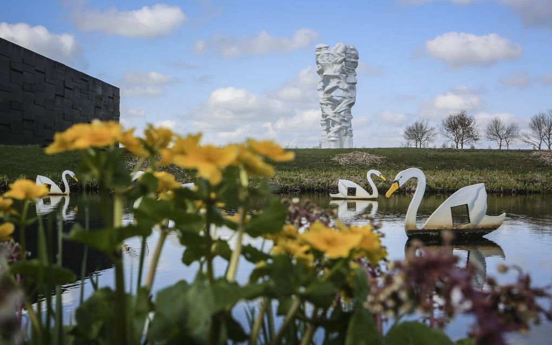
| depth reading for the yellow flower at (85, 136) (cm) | 43.5 |
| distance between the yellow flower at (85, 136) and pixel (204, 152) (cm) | 6.9 |
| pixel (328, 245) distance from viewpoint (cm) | 43.9 |
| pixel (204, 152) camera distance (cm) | 42.2 |
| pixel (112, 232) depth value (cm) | 43.4 |
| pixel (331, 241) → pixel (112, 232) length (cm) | 12.2 |
